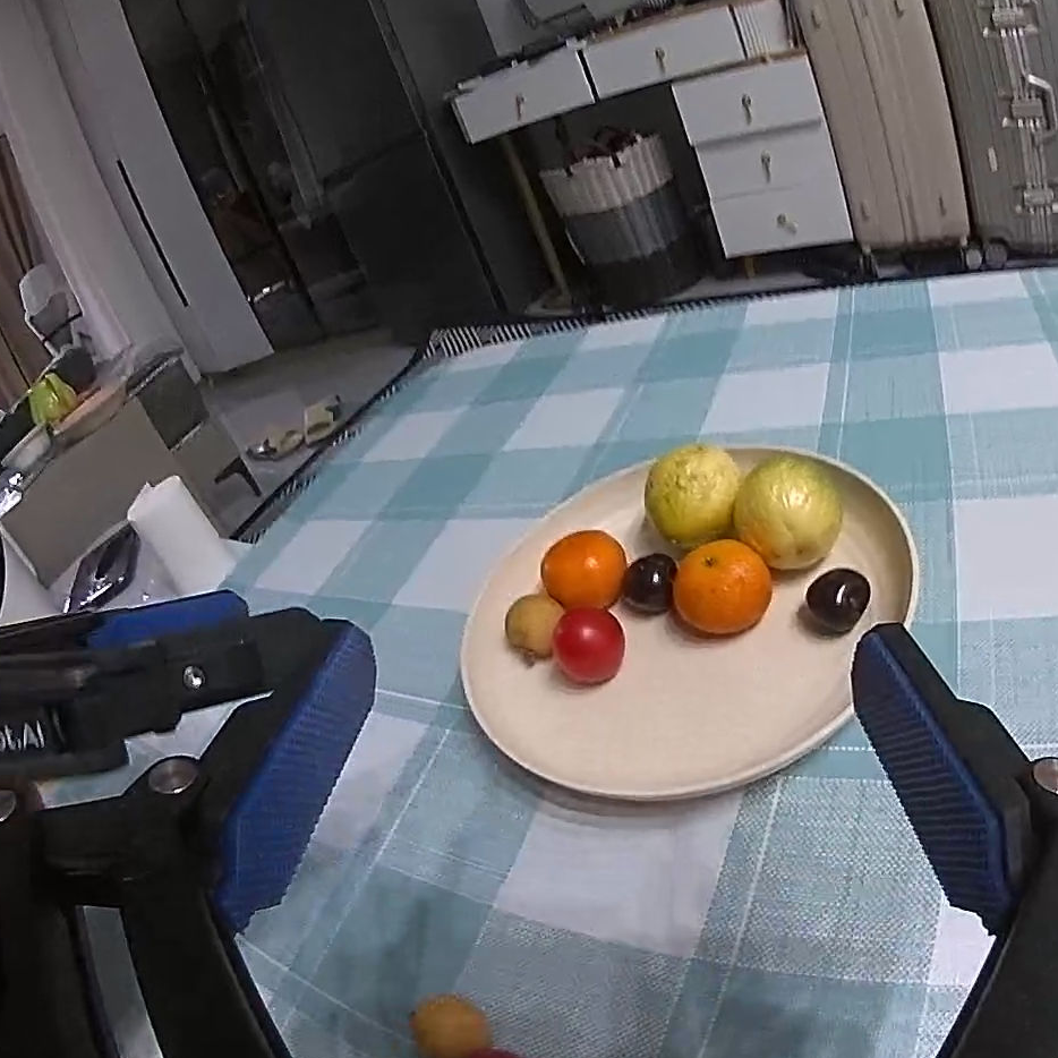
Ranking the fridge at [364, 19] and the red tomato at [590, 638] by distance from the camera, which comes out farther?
The fridge
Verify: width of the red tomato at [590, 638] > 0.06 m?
No
